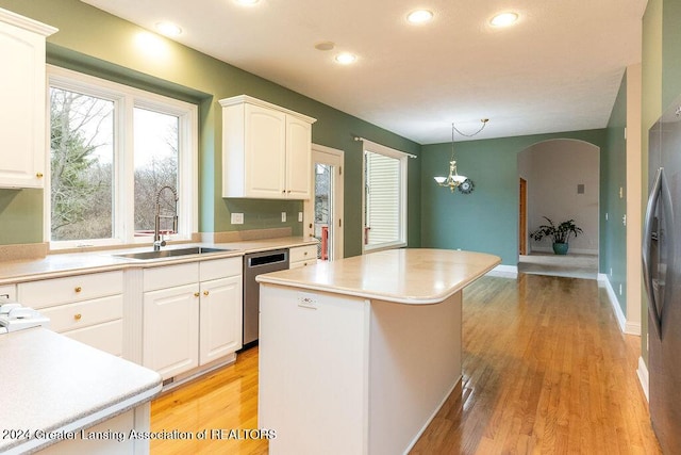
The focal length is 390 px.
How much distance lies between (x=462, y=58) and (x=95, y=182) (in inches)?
125

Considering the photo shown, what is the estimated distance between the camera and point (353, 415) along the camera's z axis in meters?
1.61

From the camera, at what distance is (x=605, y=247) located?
619 centimetres

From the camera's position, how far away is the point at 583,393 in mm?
2543

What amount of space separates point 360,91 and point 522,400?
11.2 ft

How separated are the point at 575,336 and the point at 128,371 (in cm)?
397

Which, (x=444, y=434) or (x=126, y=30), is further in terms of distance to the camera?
(x=126, y=30)

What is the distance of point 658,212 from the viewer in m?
1.81

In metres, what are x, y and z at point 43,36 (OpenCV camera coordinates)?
(-1.64, -1.05, 2.17)

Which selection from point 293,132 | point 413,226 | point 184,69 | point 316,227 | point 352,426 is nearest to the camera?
point 352,426

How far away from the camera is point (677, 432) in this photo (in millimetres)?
1599

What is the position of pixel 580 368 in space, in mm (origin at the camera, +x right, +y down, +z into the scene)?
(1806, 1057, 2959)

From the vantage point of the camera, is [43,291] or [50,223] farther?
[50,223]

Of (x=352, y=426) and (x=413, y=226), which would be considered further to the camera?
(x=413, y=226)

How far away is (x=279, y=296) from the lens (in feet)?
6.03

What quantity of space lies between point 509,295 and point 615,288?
1228 mm

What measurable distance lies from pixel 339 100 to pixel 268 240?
2.03m

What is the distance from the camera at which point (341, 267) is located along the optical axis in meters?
2.15

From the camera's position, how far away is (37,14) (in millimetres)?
2342

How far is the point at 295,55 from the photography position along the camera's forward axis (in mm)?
3441

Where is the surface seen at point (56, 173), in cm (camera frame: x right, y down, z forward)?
(-194, -37, 269)

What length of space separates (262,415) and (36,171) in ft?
5.92

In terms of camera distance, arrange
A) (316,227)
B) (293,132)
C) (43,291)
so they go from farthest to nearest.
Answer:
(316,227) → (293,132) → (43,291)
